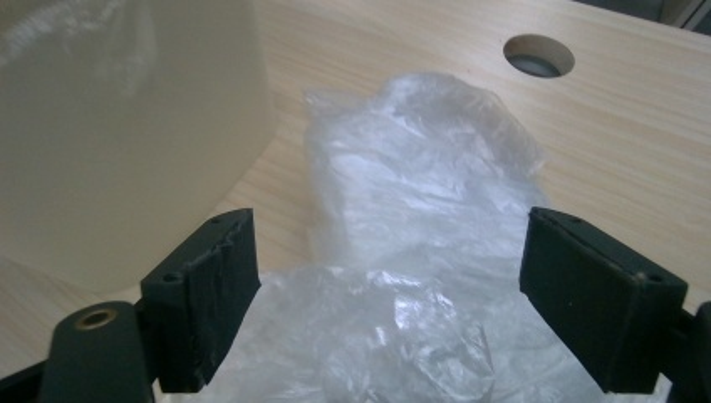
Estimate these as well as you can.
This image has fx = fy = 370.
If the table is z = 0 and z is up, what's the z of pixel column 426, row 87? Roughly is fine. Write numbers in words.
fifty-five millimetres

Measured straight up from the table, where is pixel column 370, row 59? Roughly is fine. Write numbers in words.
zero millimetres

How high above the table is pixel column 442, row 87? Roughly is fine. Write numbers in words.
fifty-one millimetres

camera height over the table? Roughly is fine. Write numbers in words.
one hundred sixty-nine millimetres

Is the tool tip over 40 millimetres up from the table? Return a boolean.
true

